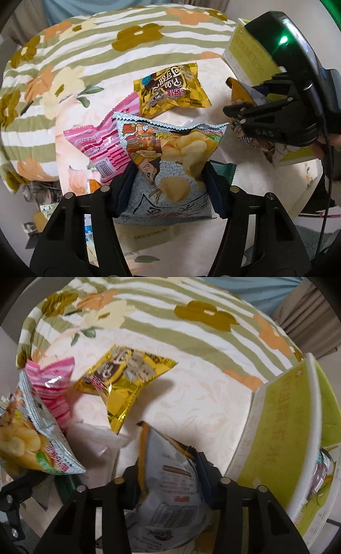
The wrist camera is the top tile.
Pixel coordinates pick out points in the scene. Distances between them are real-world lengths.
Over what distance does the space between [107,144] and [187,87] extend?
4.82 inches

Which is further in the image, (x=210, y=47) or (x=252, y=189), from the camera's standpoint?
(x=210, y=47)

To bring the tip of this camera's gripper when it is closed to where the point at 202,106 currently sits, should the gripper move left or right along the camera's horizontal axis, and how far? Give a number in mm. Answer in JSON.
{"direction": "right", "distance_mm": 44}

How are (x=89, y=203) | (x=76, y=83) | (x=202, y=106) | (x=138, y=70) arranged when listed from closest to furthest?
(x=89, y=203) → (x=202, y=106) → (x=138, y=70) → (x=76, y=83)

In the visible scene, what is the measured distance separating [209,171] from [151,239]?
9.8cm

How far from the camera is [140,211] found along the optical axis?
81 mm

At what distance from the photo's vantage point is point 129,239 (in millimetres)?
91

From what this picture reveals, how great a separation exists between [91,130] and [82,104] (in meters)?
0.108

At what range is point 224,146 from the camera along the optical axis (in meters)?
0.207

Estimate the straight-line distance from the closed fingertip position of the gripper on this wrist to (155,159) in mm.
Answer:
45

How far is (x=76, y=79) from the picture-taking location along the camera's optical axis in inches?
16.35

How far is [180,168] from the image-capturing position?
0.087 m

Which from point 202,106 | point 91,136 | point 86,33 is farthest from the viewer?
point 86,33

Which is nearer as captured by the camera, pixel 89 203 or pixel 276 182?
pixel 89 203

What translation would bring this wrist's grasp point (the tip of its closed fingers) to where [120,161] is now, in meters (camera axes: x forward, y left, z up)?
(0.002, 0.054, 0.002)

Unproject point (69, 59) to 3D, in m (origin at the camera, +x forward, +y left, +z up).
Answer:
(0.434, 0.509, 0.360)

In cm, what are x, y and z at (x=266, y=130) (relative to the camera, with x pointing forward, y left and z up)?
(9.4, -8.5, 0.1)

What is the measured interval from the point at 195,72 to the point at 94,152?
0.178 m

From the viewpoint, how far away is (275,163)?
199 millimetres

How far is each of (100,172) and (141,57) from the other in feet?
1.544

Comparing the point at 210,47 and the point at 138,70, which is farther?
the point at 210,47

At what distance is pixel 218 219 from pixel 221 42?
2.552 feet

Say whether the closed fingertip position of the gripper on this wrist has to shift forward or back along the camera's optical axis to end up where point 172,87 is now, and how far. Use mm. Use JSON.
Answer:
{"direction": "forward", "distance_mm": 38}

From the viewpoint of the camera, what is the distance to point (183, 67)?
180 mm

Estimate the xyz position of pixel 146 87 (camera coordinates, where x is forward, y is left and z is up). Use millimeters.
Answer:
(201, 39, 69)

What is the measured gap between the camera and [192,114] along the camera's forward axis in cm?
21.8

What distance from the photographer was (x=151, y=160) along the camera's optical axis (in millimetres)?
89
